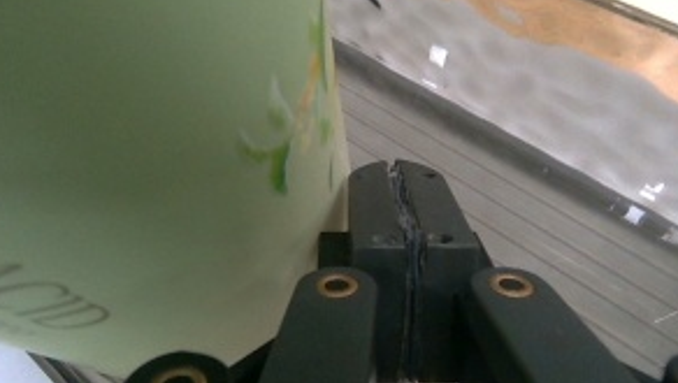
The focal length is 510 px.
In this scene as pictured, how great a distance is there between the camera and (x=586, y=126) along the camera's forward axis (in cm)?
17.2

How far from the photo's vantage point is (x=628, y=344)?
0.162 m

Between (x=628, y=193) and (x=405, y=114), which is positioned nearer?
(x=628, y=193)

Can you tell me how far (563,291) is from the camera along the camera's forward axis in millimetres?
171

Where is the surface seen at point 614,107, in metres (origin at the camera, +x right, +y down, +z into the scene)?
(0.087, -0.027, 0.157)

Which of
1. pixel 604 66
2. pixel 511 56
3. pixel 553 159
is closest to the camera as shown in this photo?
pixel 604 66

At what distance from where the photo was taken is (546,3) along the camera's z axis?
14.4 centimetres

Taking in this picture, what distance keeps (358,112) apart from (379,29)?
3.5 cm

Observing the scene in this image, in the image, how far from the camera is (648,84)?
0.143 meters

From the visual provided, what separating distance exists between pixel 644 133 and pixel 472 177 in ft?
0.195

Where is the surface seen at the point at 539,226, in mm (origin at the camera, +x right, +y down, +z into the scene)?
(73, 13, 182)

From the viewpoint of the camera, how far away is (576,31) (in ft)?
0.474

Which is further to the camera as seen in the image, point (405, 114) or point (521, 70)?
point (405, 114)

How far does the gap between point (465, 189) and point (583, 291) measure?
0.054 m

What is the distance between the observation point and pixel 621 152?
170mm

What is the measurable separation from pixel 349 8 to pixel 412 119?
0.175 ft

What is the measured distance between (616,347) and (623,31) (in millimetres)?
98

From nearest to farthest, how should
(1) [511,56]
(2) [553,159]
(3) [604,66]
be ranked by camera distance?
(3) [604,66] < (1) [511,56] < (2) [553,159]

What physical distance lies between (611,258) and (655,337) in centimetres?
2.8

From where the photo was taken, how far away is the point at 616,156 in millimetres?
172

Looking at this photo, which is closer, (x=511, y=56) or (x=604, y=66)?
(x=604, y=66)

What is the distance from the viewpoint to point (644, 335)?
0.533ft

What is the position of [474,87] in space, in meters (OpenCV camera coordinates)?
(0.053, -0.041, 0.195)
